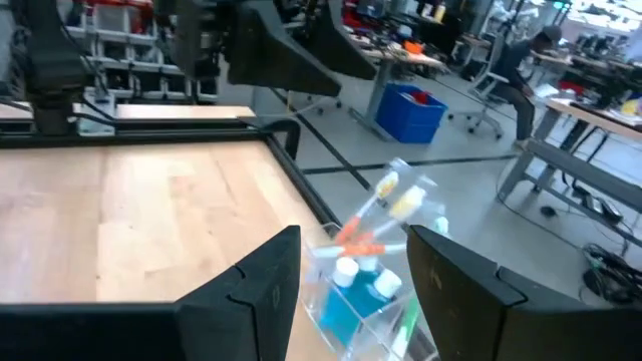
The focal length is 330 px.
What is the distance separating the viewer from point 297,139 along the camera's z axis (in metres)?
0.75

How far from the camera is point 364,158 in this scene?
266.0 centimetres

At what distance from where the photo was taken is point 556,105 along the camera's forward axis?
2084 millimetres

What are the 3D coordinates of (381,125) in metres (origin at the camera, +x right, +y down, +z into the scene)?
(0.592, -0.568, 3.239)

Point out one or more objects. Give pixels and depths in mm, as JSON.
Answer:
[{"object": "station", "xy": [363, 291], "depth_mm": 337}]

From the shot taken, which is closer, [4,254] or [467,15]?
[4,254]

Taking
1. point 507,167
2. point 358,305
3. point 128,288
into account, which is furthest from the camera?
point 507,167

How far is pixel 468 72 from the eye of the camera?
17.386ft

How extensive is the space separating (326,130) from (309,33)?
2.70 metres

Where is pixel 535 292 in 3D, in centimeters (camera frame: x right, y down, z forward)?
(4.1, 2.1, 6.2)

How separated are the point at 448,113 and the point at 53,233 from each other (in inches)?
168.11

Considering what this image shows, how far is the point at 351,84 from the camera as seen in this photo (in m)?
3.94

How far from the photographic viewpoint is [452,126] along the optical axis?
3807 millimetres

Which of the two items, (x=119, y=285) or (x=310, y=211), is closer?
(x=119, y=285)

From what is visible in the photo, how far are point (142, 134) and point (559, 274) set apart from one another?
2.29 metres

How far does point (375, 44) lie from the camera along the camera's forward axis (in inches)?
104.58

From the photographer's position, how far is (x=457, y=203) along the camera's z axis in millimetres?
2387

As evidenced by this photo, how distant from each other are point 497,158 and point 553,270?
5.211ft
